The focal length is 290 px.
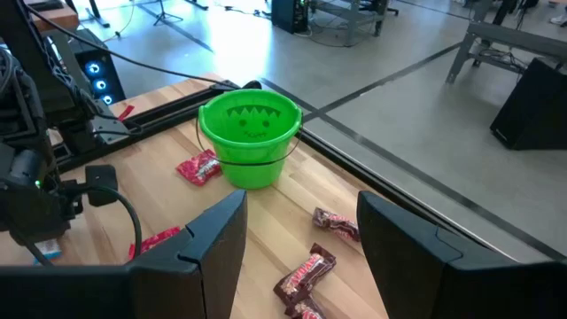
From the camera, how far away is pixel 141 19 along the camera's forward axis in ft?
12.569

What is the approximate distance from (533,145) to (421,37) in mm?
2198

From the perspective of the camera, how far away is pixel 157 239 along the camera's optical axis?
440 mm

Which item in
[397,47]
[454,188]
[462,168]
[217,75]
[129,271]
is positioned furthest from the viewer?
[397,47]

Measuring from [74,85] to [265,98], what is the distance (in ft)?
1.093

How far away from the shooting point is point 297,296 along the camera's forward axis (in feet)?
1.218

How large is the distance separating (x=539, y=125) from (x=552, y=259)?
91.6cm

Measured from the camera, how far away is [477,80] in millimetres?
2795

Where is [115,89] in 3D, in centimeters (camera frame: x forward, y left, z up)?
(205.7, 119.9, 48.8)

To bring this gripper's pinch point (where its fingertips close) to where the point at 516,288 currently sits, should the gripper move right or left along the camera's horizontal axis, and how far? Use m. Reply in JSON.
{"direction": "right", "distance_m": 0.027}

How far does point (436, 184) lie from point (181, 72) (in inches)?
92.23

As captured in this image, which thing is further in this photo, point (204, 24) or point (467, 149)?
point (204, 24)

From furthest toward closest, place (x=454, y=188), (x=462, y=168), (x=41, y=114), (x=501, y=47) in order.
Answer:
(x=501, y=47)
(x=462, y=168)
(x=454, y=188)
(x=41, y=114)

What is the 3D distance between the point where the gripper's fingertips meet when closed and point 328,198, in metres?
0.424

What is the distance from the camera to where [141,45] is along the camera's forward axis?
10.511ft

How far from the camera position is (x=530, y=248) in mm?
1428

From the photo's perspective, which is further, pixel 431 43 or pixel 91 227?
pixel 431 43

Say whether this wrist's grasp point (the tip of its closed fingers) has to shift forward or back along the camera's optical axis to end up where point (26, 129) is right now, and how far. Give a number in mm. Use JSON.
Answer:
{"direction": "forward", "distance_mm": 186}

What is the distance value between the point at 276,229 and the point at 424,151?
1.799m

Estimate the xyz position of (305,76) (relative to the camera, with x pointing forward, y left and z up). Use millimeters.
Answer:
(2756, -218, 776)

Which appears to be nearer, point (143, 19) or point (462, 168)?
point (462, 168)

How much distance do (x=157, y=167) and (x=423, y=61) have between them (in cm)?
326.2

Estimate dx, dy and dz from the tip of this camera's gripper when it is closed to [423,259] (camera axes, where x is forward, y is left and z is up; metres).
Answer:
(-0.042, -0.023, -0.005)

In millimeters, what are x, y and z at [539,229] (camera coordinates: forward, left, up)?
(1521, -1370, -380)

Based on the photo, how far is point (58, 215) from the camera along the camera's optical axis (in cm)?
32.7

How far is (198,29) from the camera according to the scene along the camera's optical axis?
3.619 meters

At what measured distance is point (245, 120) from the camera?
56.4cm
